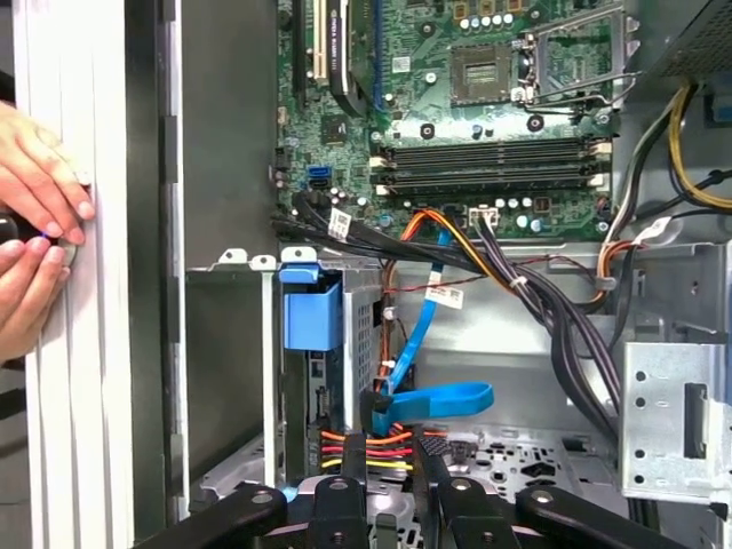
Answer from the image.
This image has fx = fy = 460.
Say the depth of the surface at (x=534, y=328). 338 millimeters
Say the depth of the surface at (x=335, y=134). 351 millimeters
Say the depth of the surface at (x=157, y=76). 211 millimeters
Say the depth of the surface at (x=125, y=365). 434 millimeters
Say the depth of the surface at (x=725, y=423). 167 millimeters
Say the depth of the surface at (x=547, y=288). 264 millimeters
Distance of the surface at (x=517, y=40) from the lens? 317 millimeters
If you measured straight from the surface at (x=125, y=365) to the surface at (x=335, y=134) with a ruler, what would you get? 297 millimeters
